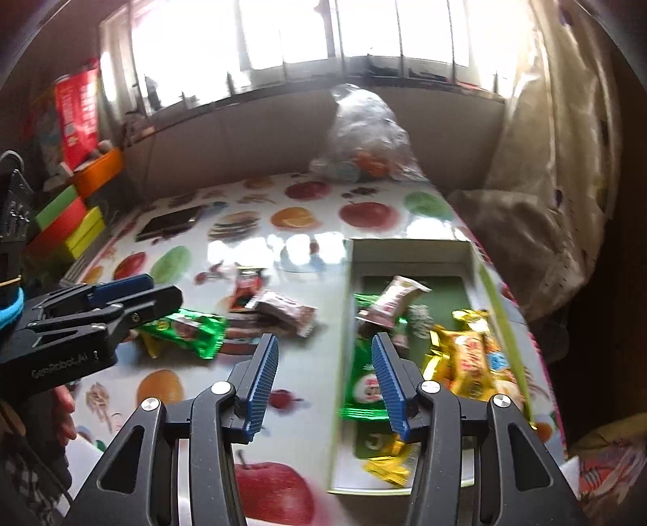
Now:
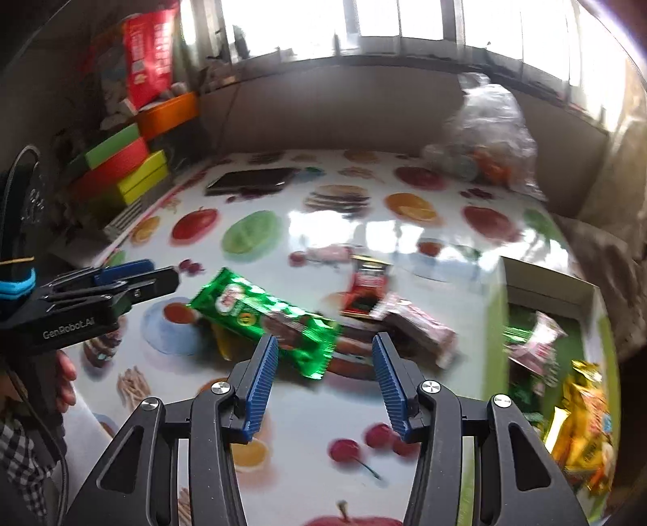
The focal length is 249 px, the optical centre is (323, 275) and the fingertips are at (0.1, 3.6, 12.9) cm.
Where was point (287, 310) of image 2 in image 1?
[190, 315]
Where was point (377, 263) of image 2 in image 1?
[254, 269]
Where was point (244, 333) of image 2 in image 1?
[162, 335]
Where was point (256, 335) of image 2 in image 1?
[169, 335]
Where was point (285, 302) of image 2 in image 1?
[189, 310]
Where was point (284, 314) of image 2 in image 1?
[187, 317]
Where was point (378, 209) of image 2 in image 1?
[265, 226]
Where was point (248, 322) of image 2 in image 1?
[163, 327]
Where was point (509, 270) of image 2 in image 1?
[362, 249]
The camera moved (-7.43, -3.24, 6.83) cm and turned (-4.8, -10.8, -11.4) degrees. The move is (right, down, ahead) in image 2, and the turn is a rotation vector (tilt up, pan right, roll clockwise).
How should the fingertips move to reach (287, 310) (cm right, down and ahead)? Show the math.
In image 1: (190, 315)
Lens distortion: too large to triangulate
Depth by eye ≈ 20.4 cm
Right of the camera = (x − centre x) × depth / focal length = (287 − 323) × 20.4 / 249 = -2.9 cm
Down from the camera = (y − centre y) × depth / focal length = (310 − 275) × 20.4 / 249 = 2.9 cm
Offset = (right, down, depth) − fingertips = (-2.9, 2.9, 20.4) − (0.1, 3.6, 12.9) = (-3.0, -0.7, 7.5) cm
Between the fingers? no
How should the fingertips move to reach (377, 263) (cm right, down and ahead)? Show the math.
In image 1: (254, 269)
Lens distortion: small
Corrected for the turn = (254, 269) rotated by (4.8, 10.8, 11.4) degrees = (306, 240)
Parallax in x = 306 − 377 = -71 px
Pixels from centre = 306 − 323 = -17 px
Depth = (focal length × move right − pixels from centre × move ahead) / parallax = (249 × (-7.43) − (-17) × 6.83) / (-71) = (-1850.07 − (-116.11)) / (-71) = -1733.96 / (-71) = 24.4 cm
Right of the camera ≈ 5.5 cm
Down from the camera ≈ -1.2 cm
Offset = (right, down, depth) − fingertips = (5.5, -1.2, 24.4) − (0.1, 3.6, 12.9) = (5.4, -4.8, 11.5) cm
Between the fingers? no
